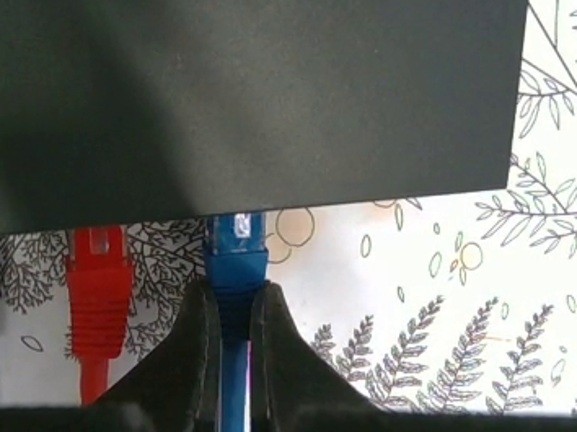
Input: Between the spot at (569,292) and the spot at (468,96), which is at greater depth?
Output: the spot at (569,292)
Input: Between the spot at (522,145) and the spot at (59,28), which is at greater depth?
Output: the spot at (522,145)
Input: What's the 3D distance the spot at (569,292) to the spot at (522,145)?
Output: 5.0 cm
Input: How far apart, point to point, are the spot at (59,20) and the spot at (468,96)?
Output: 7.9 cm
